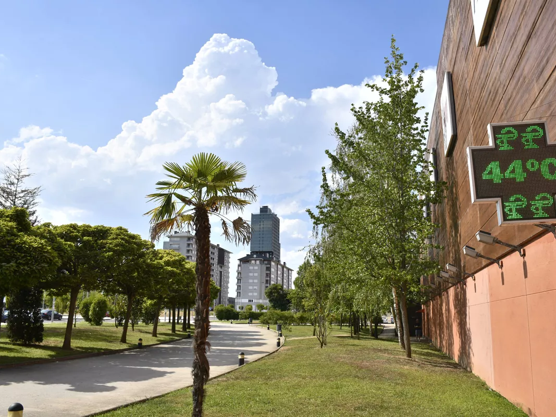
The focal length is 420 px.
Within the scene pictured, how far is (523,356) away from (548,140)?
5.48m

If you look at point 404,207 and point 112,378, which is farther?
point 404,207

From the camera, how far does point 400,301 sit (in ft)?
58.7

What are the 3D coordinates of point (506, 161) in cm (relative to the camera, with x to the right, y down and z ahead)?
(258, -53, 465)

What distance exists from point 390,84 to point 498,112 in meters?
9.25

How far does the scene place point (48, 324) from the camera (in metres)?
41.1

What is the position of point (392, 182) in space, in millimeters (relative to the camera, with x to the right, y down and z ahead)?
(4852, -1117, 17577)

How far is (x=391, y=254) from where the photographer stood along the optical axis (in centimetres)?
1685

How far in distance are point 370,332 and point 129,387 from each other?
31.2m

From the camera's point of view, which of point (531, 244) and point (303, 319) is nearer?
point (531, 244)

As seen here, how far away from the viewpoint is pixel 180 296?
3477 centimetres

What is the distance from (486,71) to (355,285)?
1051cm

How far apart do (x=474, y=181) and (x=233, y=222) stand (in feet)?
15.5

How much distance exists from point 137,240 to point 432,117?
17.2 metres

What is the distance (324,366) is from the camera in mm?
14565

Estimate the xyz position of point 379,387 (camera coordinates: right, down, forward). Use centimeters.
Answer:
(267, 469, 1088)

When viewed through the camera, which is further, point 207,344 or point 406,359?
point 406,359

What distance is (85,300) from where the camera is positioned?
151 feet

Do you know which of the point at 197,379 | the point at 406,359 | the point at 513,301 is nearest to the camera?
the point at 197,379

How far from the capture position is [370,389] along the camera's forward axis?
34.6ft

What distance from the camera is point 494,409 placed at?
8550 millimetres

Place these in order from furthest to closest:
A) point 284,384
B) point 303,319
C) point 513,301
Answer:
point 303,319 → point 284,384 → point 513,301

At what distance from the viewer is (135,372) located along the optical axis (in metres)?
14.9
